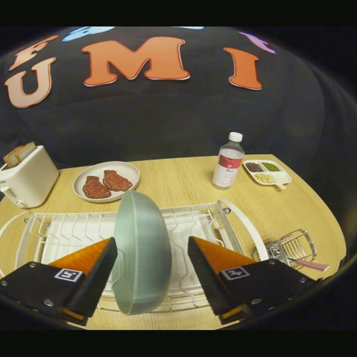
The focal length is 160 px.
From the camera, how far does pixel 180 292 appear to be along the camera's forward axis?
0.210m

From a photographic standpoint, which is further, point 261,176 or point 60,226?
point 261,176

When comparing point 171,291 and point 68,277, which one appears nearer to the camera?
point 68,277

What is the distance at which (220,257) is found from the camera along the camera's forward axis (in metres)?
0.104

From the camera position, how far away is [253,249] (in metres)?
0.290

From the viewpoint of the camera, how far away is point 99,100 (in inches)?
16.64

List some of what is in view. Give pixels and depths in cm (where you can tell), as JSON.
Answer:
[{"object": "white dish rack", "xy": [202, 223], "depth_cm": 33.1}, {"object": "upright green plate", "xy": [143, 253]}]

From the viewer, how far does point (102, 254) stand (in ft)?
0.329

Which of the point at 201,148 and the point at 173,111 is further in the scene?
the point at 201,148

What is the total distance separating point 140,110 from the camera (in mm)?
476

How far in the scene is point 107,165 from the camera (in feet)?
1.625

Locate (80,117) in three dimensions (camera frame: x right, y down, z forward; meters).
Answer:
(-0.321, -0.247, 0.445)

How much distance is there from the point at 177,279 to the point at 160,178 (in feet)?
1.054

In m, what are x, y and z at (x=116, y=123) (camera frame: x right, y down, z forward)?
(-0.198, -0.219, 0.488)

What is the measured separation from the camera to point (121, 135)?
0.522 metres

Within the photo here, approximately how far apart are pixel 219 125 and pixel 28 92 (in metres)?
0.736

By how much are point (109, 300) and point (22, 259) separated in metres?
0.196

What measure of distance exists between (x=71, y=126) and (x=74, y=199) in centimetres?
31.0
